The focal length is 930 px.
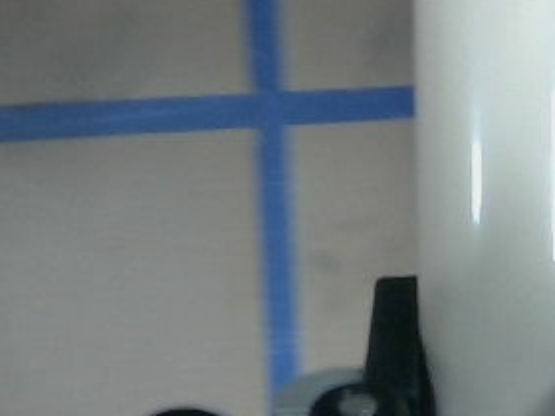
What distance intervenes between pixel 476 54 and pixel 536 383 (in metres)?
0.05

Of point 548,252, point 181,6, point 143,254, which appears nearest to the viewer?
point 548,252

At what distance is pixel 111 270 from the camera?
0.27m

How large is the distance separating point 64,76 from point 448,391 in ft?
0.51

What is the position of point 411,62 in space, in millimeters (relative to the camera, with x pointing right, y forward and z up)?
(38, 260, 41)

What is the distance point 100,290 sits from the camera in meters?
0.27

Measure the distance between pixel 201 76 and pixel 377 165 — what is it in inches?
2.21

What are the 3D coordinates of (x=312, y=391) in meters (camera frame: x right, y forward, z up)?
(0.005, 0.123, -0.023)

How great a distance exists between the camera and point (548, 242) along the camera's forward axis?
12.9 cm

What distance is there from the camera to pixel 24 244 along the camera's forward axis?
0.26 meters

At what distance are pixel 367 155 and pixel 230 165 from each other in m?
0.04

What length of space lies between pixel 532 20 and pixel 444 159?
0.076 ft

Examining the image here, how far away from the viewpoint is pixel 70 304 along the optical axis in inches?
10.67

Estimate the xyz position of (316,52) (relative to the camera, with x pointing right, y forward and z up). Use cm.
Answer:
(1.0, 25.6, 4.3)

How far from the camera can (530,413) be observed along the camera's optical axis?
132mm

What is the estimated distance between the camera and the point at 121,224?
266mm

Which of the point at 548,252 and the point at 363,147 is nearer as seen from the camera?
the point at 548,252

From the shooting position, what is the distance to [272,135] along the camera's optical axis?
262 mm

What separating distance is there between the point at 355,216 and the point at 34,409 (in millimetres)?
104

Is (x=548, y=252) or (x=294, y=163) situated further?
(x=294, y=163)

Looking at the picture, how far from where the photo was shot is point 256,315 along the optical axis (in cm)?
27.9

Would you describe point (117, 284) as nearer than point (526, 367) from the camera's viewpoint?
No

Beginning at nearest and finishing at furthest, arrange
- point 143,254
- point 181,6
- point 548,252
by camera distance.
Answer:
point 548,252
point 181,6
point 143,254
